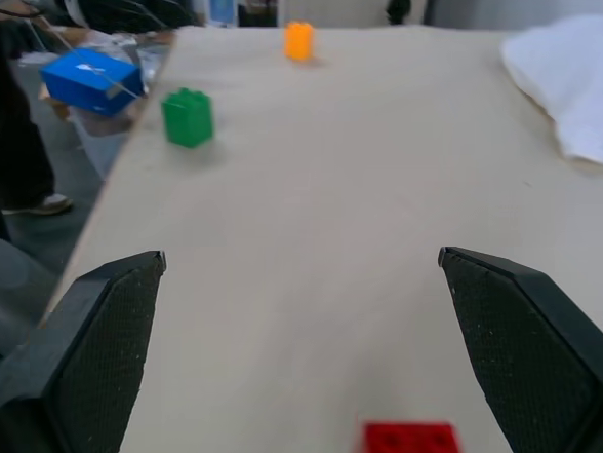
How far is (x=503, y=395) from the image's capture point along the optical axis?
0.077m

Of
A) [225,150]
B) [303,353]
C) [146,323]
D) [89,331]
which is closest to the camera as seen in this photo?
[89,331]

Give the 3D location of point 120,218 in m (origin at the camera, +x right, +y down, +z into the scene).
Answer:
(-0.130, -0.006, 0.285)

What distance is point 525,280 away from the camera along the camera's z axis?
76 millimetres

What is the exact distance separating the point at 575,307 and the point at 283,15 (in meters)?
1.150

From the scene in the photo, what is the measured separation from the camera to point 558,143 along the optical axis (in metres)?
0.410

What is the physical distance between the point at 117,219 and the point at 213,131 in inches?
5.43

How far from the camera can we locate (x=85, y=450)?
60 mm

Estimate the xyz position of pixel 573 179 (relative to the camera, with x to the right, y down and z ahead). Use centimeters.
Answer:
(23.6, -4.1, 35.6)

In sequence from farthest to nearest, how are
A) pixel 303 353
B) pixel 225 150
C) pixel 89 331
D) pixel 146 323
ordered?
pixel 225 150 > pixel 303 353 > pixel 146 323 > pixel 89 331

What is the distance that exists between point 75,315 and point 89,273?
1.5 centimetres

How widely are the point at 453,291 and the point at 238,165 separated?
27.1cm

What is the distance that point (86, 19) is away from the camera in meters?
0.417

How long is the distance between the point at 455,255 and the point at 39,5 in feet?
1.667

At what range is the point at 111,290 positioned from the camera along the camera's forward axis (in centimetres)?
7.1

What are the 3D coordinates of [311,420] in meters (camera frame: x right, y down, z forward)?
(0.004, 0.085, 0.176)

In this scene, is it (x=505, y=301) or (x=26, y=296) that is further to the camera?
(x=26, y=296)

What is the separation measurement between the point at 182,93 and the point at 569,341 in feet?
1.185

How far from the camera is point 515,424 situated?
7.3cm

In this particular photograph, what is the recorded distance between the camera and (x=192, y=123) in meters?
0.354

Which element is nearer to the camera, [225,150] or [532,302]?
[532,302]

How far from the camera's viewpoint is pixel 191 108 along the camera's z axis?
13.70 inches

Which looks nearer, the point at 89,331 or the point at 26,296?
the point at 89,331
